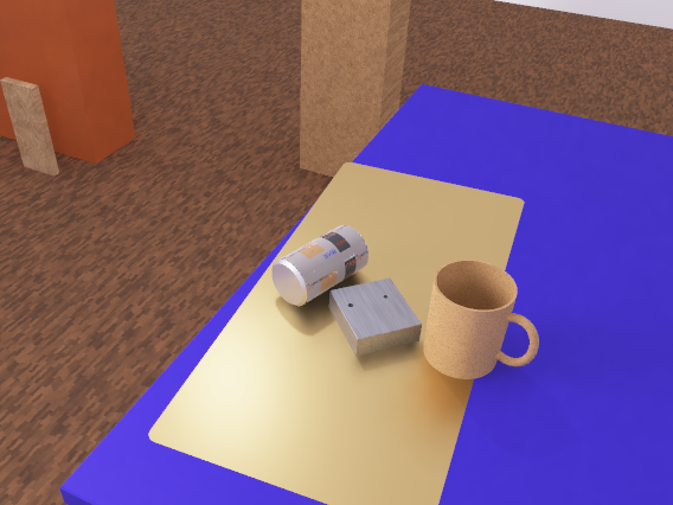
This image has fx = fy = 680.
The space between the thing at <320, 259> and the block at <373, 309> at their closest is 0.3 inches.
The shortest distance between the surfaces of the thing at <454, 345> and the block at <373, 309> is 0.2 inches.
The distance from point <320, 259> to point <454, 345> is 8.1 inches.
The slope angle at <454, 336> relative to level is 89 deg.
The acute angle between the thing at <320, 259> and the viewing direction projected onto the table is 42 deg.
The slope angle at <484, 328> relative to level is 89 deg.
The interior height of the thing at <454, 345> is 4.0 inches.
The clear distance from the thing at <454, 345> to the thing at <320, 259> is 5.1 inches.
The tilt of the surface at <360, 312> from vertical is 90 deg.
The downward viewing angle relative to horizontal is 37 deg.
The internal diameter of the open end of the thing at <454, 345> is 3.4 inches.
